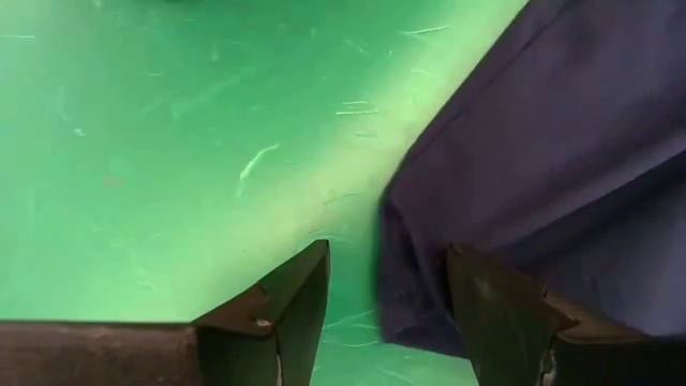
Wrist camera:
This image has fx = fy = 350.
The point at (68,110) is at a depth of 13 cm.
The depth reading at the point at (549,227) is 12 cm.
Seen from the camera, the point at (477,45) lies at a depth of 13 cm.
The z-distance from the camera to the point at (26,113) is 13 cm.
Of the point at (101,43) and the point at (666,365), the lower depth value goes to the point at (666,365).
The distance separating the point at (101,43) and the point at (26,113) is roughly 4 cm.
